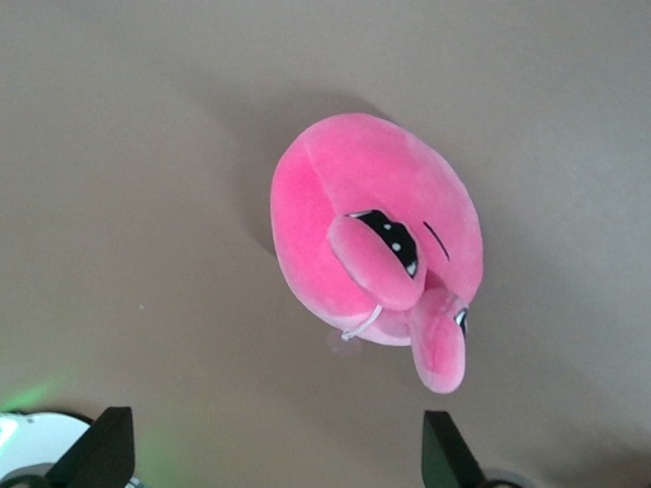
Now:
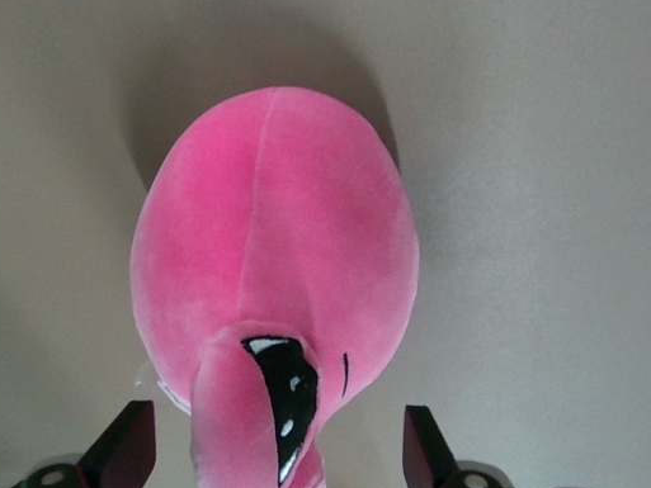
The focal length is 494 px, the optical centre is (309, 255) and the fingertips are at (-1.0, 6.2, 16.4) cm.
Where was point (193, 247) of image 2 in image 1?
[305, 220]
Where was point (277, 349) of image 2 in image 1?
[367, 215]
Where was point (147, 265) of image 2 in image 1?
[290, 253]
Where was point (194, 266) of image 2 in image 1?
[311, 227]
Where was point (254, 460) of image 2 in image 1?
[378, 253]
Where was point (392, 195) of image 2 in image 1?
[397, 133]
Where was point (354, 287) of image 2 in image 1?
[401, 181]
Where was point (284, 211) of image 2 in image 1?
[338, 169]
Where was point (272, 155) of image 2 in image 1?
[316, 152]
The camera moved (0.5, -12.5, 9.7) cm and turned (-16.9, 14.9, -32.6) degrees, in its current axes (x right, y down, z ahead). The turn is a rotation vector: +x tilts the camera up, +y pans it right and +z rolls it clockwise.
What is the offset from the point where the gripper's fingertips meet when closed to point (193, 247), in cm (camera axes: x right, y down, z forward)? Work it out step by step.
Same point in image 1: (305, 220)
Lens distortion: small
With the camera's turn undone = (305, 220) rotated by (16.9, -14.9, 32.6) degrees = (241, 35)
Disparity in y = 35 - 247 = -212 px
Pixels from centre = 35 - 255 = -220 px
Depth = (focal length * move down - pixels from centre * move ahead) / disparity = (494 * (-12.5) - (-220) * 9.7) / (-212) = (-6175 - (-2134)) / (-212) = -4041 / (-212) = 19.1 cm
Right of the camera = (x - centre x) * depth / focal length = (193 - 309) * 19.1 / 494 = -4.5 cm
Down from the camera = (y - centre y) * depth / focal length = (247 - 255) * 19.1 / 494 = -0.3 cm
Offset = (right, down, depth) - fingertips = (-4.5, -0.3, 19.1) - (-1.0, 6.2, 16.4) = (-3.5, -6.5, 2.7) cm
Is that point where the fingertips would close? no
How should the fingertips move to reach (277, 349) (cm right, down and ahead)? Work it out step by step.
Same point in image 1: (367, 215)
Lens distortion: small
With the camera's turn undone = (367, 215) rotated by (16.9, -14.9, 32.6) degrees = (299, 72)
Disparity in y = 72 - 349 = -277 px
Pixels from centre = 72 - 255 = -183 px
Depth = (focal length * move down - pixels from centre * move ahead) / disparity = (494 * (-12.5) - (-183) * 9.7) / (-277) = (-6175 - (-1775.1)) / (-277) = -4399.9 / (-277) = 15.9 cm
Right of the camera = (x - centre x) * depth / focal length = (277 - 309) * 15.9 / 494 = -1.0 cm
Down from the camera = (y - centre y) * depth / focal length = (349 - 255) * 15.9 / 494 = 3.0 cm
Offset = (right, down, depth) - fingertips = (-1.0, 3.0, 15.9) - (-1.0, 6.2, 16.4) = (0.0, -3.2, -0.5) cm
Is that point where the fingertips would close? no
